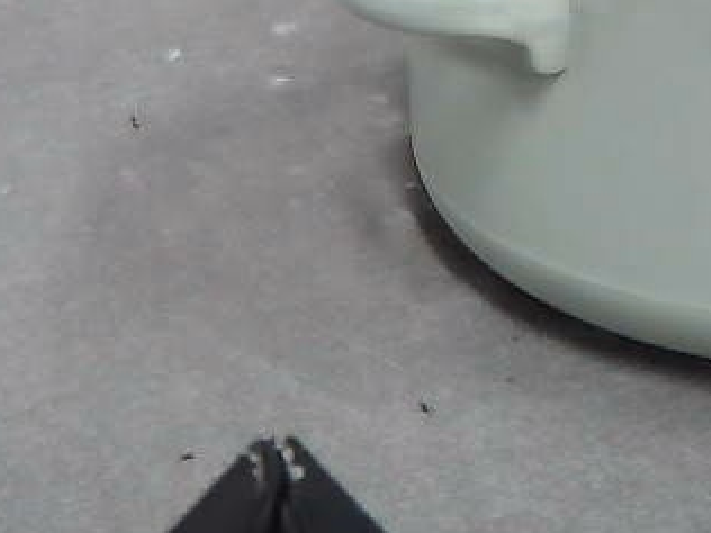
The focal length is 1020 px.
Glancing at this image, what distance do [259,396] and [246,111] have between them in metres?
0.211

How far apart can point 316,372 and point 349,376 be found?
0.012m

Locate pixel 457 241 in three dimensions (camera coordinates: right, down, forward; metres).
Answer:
(0.038, -0.009, 0.380)

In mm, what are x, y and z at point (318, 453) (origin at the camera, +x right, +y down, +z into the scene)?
(-11, 55, 299)

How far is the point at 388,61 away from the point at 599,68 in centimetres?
27.5

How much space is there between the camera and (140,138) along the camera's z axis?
19.14 inches

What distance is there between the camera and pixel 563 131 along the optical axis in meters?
0.273

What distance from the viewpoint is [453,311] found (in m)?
0.346

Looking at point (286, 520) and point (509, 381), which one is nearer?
point (286, 520)

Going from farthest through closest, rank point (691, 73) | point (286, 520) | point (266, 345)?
point (266, 345) > point (691, 73) > point (286, 520)

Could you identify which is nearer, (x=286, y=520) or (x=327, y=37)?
(x=286, y=520)

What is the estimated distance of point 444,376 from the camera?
320 millimetres

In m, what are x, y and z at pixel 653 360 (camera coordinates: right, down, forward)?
(0.089, 0.028, 0.314)

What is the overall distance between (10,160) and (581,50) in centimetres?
31.8

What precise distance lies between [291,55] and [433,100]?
231 mm

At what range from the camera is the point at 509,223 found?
1.022ft

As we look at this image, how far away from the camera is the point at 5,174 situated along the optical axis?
0.472 metres

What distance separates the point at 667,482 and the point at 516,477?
38 mm

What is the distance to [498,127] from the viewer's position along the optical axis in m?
0.294

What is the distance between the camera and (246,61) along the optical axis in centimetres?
54.5

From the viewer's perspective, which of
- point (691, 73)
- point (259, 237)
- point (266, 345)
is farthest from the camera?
point (259, 237)

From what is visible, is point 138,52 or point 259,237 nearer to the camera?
point 259,237

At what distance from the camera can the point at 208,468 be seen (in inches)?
11.74
